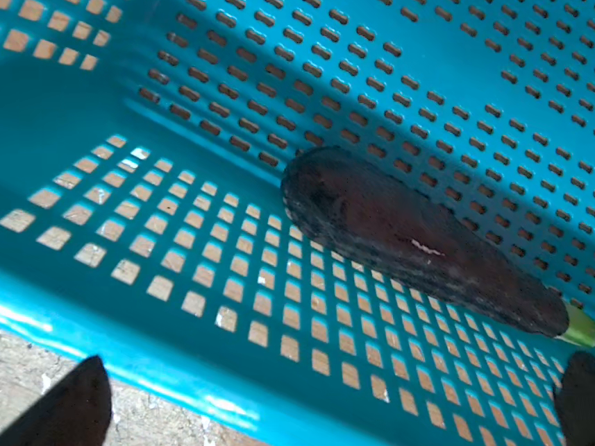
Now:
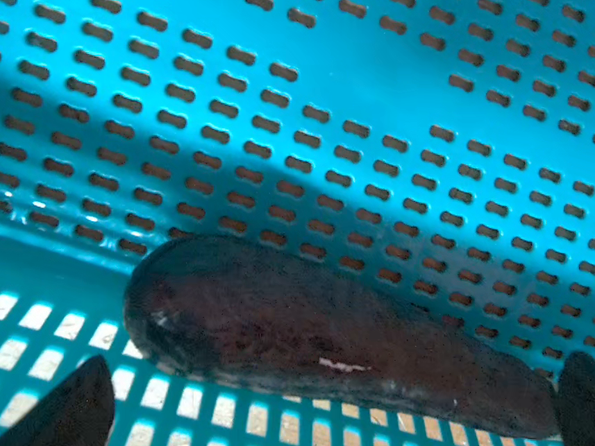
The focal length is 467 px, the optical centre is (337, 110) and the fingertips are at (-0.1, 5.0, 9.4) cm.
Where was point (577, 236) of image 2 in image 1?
[579, 203]
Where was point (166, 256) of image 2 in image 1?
[314, 154]
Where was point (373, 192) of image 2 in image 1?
[442, 145]
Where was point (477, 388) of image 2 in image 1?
[511, 287]
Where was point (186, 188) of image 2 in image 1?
[313, 121]
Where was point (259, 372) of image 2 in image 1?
[374, 238]
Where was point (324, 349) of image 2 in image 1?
[416, 234]
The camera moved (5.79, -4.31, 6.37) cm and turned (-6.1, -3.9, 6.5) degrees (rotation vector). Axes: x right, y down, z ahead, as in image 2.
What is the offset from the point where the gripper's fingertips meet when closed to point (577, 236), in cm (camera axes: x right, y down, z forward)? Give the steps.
Match in image 1: (579, 203)
Lens distortion: small
Without the rotation = (579, 203) rotated by (6.1, 3.9, -6.5) degrees = (624, 125)
Parallax in y = 125 − 236 = -111 px
Pixels from centre = 125 − 110 = 15 px
Depth = (focal length × move down − pixels from centre × move ahead) ÷ parallax = (467 × (-4.31) − 15 × 6.37) ÷ (-111) = (-2012.77 − 95.55) ÷ (-111) = -2108.32 ÷ (-111) = 19.0 cm
Right of the camera ≈ 9.8 cm
Down from the camera ≈ 4.8 cm
From the fingertips = (right, down, depth) − fingertips = (9.8, 4.8, 19.0) − (-0.1, 5.0, 9.4) = (9.9, -0.2, 9.6) cm
Between the fingers? no
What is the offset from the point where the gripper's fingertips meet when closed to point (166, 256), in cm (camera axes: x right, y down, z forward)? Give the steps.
Match in image 1: (314, 154)
Lens distortion: small
Without the rotation = (314, 154) rotated by (6.1, 3.9, -6.5) degrees = (348, 105)
Parallax in x = 348 − 166 = 182 px
Pixels from centre = 348 − 337 = 11 px
Depth = (focal length × move right − pixels from centre × move ahead) ÷ parallax = (467 × 5.79 − 11 × 6.37) ÷ 182 = (2703.93 − 70.07) ÷ 182 = 2633.86 ÷ 182 = 14.5 cm
Right of the camera ≈ -5.3 cm
Down from the camera ≈ 4.3 cm
From the fingertips = (right, down, depth) − fingertips = (-5.3, 4.3, 14.5) − (-0.1, 5.0, 9.4) = (-5.2, -0.7, 5.1) cm
Between the fingers? no
